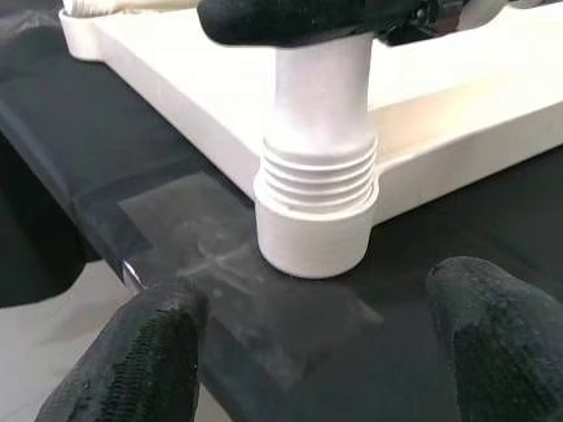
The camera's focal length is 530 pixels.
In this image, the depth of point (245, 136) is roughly 11 in.
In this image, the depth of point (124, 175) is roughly 13 in.
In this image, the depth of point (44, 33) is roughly 20 in.
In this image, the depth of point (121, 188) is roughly 12 in.
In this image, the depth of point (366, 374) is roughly 8 in.
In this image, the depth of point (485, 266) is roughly 4 in.
